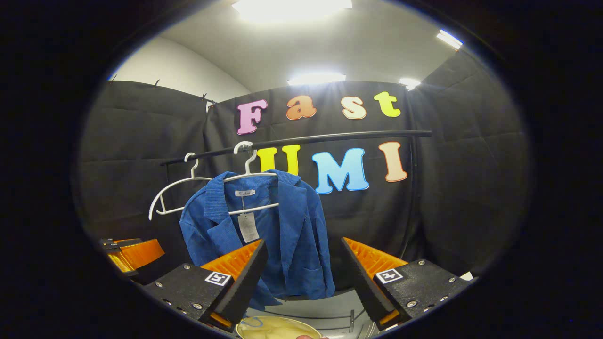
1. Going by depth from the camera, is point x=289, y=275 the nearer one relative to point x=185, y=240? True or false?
false
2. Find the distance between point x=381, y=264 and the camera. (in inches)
I'd estimate 3.1 inches.
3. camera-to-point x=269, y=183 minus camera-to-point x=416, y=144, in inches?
I'd say -16.6 inches.
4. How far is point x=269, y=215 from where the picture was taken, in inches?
It's 16.3 inches away.
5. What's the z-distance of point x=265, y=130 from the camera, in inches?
The depth is 46.0 inches.
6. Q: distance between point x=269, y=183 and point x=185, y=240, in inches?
About 11.9 inches apart.
